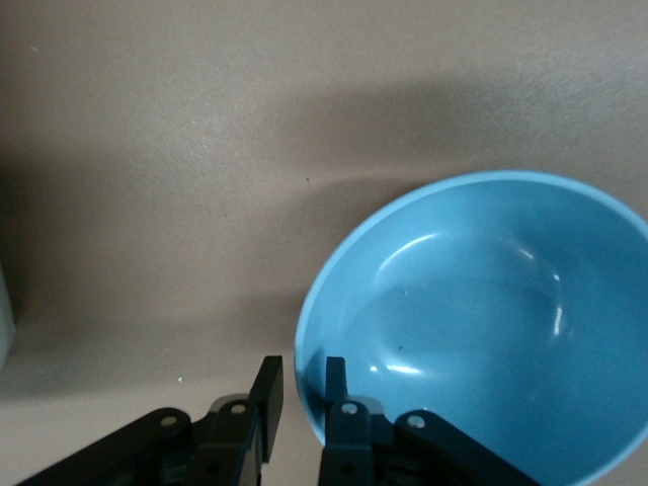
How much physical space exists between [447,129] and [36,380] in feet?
0.778

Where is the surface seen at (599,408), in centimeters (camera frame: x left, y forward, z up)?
(-10.7, 15.2, -6.3)

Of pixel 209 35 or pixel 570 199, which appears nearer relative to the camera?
pixel 570 199

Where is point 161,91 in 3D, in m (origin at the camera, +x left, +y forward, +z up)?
(0.070, 0.164, 0.066)

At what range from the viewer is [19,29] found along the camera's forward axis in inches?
6.23

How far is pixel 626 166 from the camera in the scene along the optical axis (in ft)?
0.560

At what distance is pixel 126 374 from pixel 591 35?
26.2cm

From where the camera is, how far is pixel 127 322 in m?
0.193

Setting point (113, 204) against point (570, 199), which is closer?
point (570, 199)

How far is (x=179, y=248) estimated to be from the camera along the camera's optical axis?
0.599 ft

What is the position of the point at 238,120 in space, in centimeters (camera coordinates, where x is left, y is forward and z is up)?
(3.8, 16.7, 5.4)

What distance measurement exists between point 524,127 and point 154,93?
0.518ft

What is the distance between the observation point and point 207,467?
8.6cm

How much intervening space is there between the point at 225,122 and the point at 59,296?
0.118 m

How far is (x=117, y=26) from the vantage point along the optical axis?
15.7 centimetres

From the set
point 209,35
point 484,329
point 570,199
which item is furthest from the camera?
point 484,329

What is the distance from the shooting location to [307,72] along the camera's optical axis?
0.162 meters

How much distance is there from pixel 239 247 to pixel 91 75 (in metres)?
0.094

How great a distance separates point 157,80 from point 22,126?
0.207ft

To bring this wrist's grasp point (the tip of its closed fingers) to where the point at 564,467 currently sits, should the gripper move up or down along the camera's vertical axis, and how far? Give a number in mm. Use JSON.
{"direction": "down", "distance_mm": 23}

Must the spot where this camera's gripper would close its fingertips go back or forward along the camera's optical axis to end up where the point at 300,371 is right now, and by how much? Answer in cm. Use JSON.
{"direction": "back", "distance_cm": 2.6}

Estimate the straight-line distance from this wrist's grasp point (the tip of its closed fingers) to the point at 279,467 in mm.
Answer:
81

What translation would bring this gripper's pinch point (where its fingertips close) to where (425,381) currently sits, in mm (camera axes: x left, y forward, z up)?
(-56, 18, 0)

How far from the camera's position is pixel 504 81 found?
0.531 feet

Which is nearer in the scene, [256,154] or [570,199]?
[570,199]

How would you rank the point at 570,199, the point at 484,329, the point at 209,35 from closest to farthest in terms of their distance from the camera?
1. the point at 570,199
2. the point at 209,35
3. the point at 484,329

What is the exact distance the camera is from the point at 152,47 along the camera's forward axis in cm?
15.9
